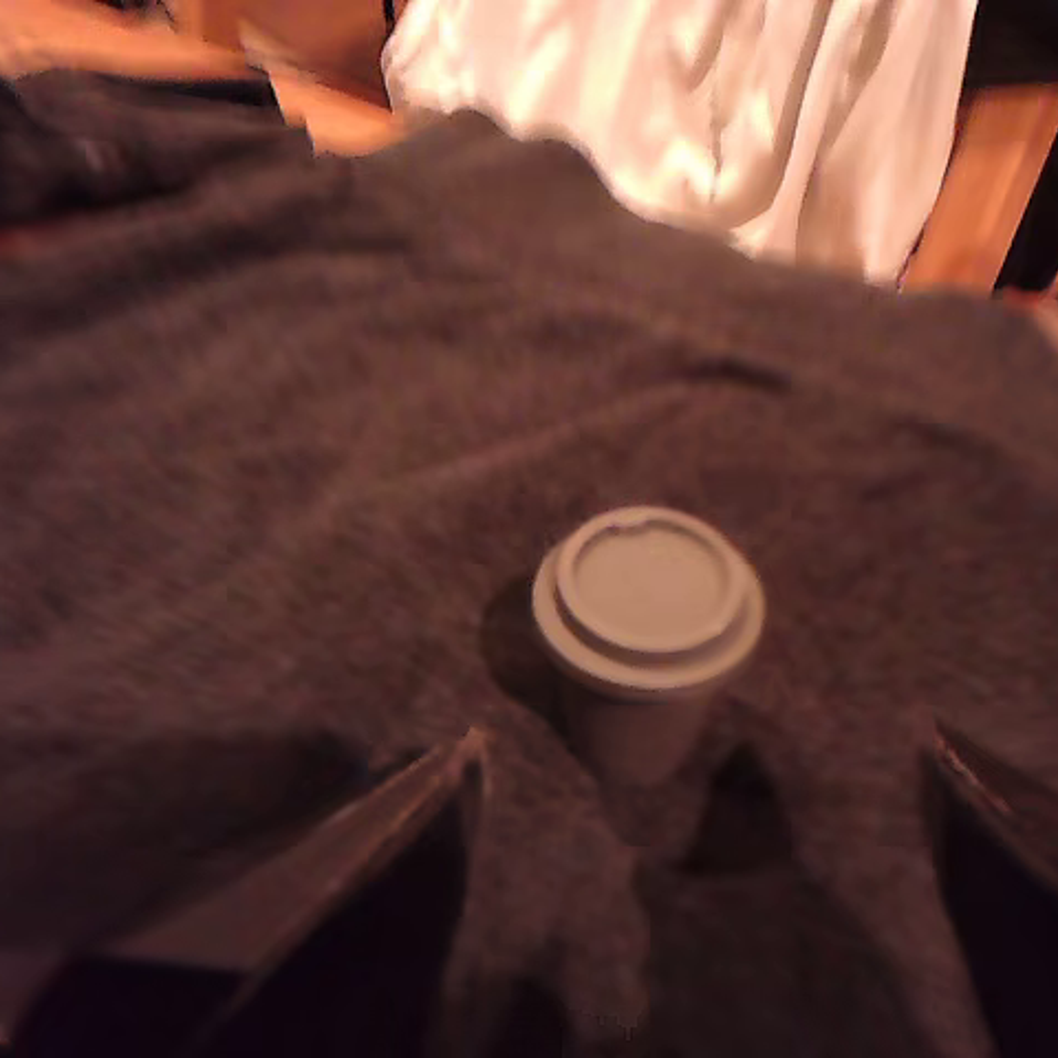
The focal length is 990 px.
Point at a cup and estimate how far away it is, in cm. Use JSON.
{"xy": [646, 605], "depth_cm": 15.2}
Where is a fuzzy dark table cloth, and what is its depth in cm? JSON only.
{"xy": [285, 413], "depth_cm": 23.5}
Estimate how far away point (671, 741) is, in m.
0.163
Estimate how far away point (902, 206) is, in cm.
42.2
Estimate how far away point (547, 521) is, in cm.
20.9
